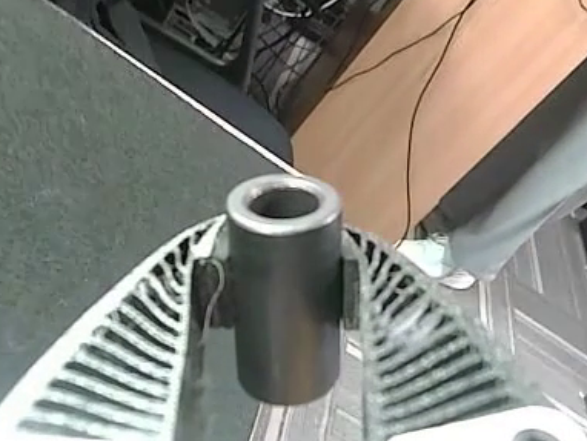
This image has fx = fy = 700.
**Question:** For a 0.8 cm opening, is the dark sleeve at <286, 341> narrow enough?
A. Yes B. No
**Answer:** B

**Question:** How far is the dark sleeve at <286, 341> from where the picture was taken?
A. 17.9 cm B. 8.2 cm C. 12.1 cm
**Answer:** C

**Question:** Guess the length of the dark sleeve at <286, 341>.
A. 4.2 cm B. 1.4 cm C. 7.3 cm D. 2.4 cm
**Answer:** A

